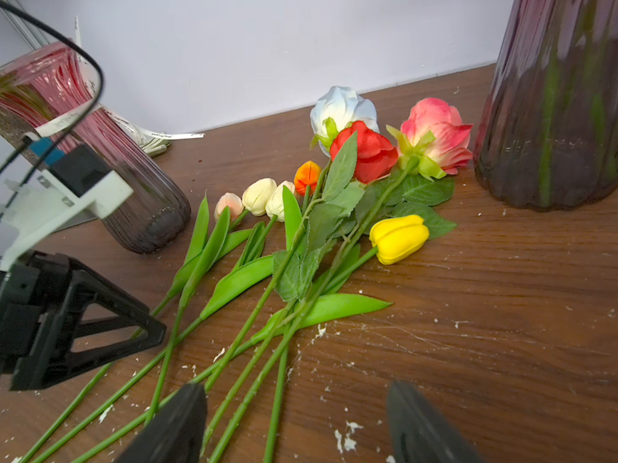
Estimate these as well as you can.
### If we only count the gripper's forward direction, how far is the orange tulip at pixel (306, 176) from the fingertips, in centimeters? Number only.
26.0

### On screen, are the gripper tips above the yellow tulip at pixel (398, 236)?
nope

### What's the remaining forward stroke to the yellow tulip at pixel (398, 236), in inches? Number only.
5.6

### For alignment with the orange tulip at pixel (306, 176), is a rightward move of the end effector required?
yep

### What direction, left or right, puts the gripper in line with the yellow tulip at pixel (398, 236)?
right

